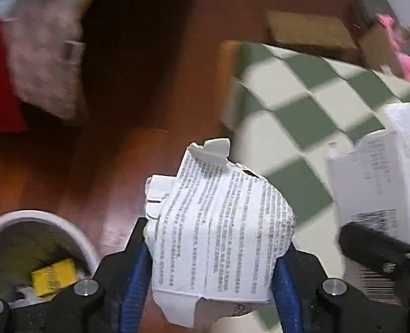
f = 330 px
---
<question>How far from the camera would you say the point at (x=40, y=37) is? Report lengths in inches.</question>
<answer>Maybe 20.1 inches.</answer>
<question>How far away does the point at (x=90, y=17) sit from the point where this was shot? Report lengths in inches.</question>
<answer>It's 42.5 inches away.</answer>
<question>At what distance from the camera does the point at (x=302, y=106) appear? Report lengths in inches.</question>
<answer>17.2 inches or so.</answer>
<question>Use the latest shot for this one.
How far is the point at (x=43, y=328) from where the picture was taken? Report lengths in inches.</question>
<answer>Around 2.5 inches.</answer>
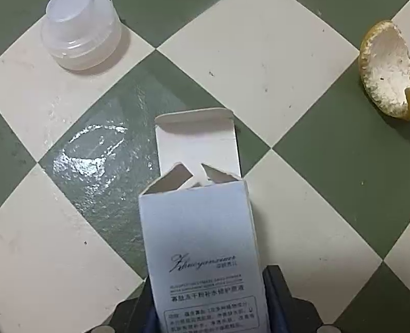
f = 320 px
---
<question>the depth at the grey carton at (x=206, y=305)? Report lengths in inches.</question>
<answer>It's 3.6 inches away.</answer>
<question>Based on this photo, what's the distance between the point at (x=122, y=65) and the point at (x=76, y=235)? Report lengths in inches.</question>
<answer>Around 3.5 inches.</answer>
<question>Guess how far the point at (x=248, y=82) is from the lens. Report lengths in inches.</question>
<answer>It's 6.1 inches away.</answer>
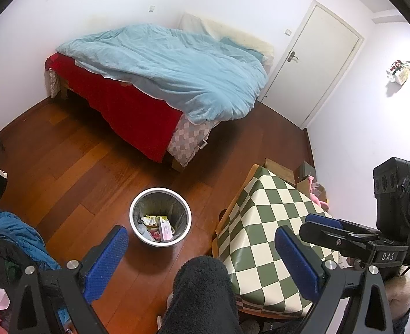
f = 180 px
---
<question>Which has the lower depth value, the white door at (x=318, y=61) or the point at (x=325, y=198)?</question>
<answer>the point at (x=325, y=198)</answer>
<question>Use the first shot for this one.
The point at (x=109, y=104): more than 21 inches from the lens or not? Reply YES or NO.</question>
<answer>YES.</answer>
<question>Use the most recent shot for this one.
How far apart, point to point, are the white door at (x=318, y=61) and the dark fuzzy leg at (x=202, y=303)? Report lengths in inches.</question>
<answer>Looks like 116.1 inches.</answer>
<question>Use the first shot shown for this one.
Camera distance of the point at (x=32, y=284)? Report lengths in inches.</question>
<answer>Roughly 22.5 inches from the viewpoint.</answer>
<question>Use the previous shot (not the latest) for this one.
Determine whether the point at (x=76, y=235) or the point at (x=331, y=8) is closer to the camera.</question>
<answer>Should be the point at (x=76, y=235).</answer>
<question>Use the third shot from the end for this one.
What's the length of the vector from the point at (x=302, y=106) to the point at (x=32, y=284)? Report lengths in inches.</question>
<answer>roughly 24.0 inches</answer>
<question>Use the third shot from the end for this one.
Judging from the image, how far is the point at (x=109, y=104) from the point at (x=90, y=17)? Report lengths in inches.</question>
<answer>Around 17.2 inches.</answer>
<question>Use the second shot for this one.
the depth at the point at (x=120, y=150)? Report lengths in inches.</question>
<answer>Depth: 5.7 inches.</answer>
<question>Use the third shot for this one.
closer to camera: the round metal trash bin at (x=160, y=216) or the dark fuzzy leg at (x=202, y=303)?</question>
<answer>The dark fuzzy leg is nearer.</answer>
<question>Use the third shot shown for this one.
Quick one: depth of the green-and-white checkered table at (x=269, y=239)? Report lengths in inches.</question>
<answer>Its depth is about 22.4 inches.</answer>
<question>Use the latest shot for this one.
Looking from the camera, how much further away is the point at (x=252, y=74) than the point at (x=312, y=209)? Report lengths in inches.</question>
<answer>Something like 35.0 inches.</answer>
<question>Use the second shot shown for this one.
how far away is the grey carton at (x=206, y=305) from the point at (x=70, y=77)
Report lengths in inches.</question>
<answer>Best guess: 5.2 inches.</answer>
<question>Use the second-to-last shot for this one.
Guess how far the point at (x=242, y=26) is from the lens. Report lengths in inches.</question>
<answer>About 6.4 inches from the camera.</answer>
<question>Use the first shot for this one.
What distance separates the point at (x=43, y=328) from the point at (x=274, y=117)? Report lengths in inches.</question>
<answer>Just about 15.5 inches.</answer>
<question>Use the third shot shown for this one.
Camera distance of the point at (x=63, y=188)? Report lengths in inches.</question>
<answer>Looks like 31.2 inches.</answer>
